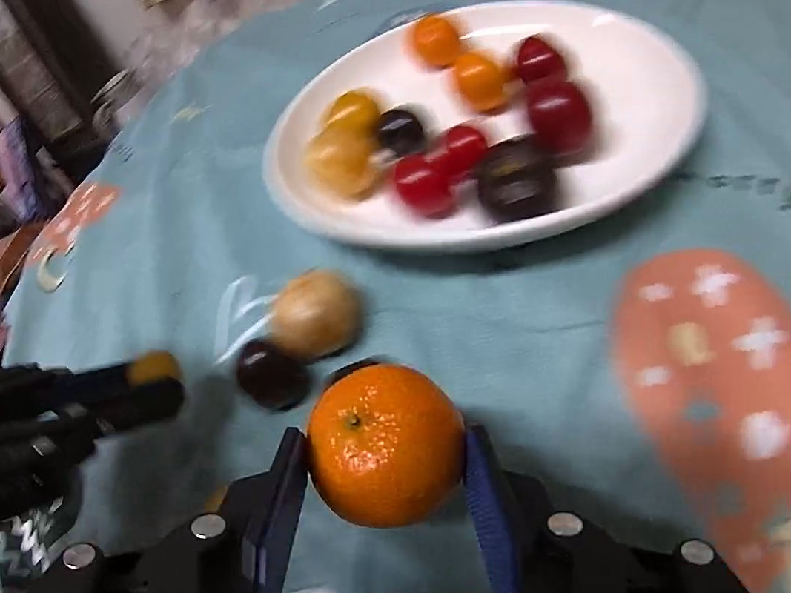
Determine whether the large orange or the pale round fruit near x=318, y=306 is closer to the camera. Reply in plain English.
The large orange is closest.
teleop here, will the pale round fruit near x=318, y=306 fit between the pads at 60 mm open?
Yes
From the white oval plate near x=647, y=89, how far is the large orange near x=384, y=434? Reply in plain English.
Approximately 241 mm.
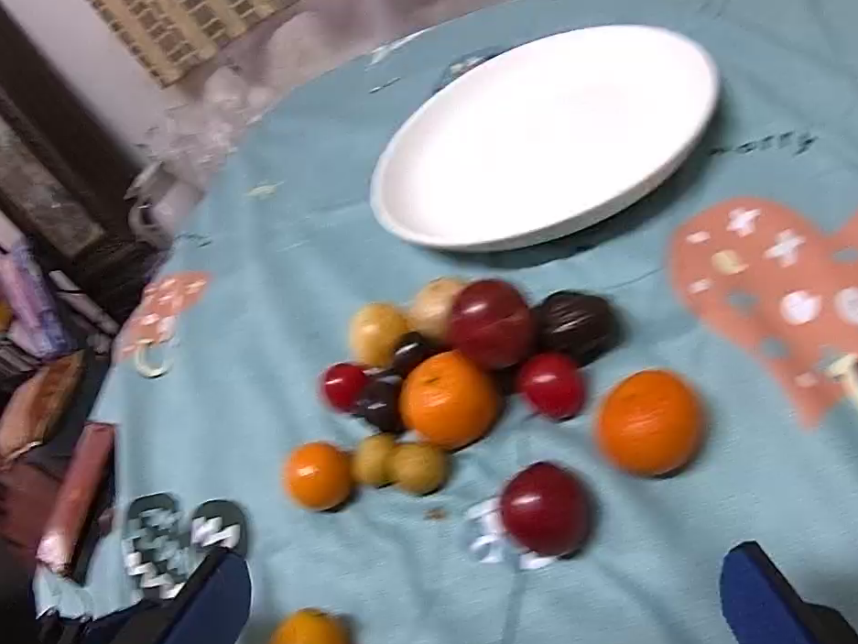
Determine whether the red fruit near x=544, y=504 or the white plate is closer to the camera. Reply in plain English.
The red fruit is closest.
From the red fruit near x=544, y=504, how far is the white plate near x=575, y=124? Reply in plain English.
Approximately 291 mm.
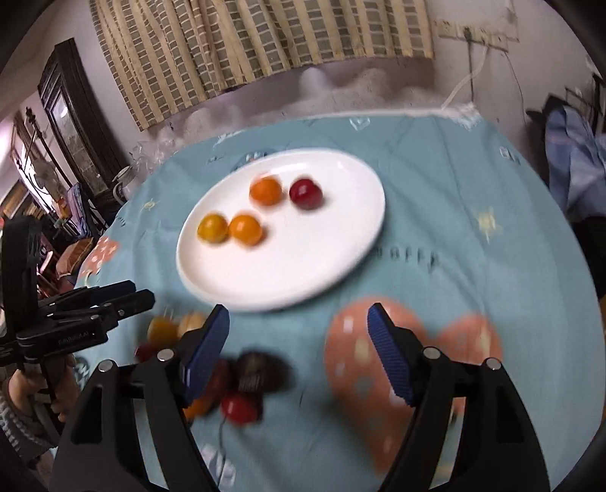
From the small red fruit near x=306, y=195, how far is the white oval plate near x=308, y=250? Reply in plain English.
Approximately 63 mm.
